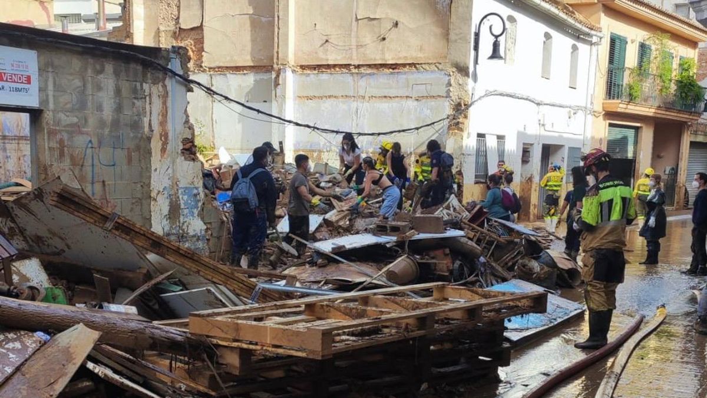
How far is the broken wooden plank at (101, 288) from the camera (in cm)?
565.6
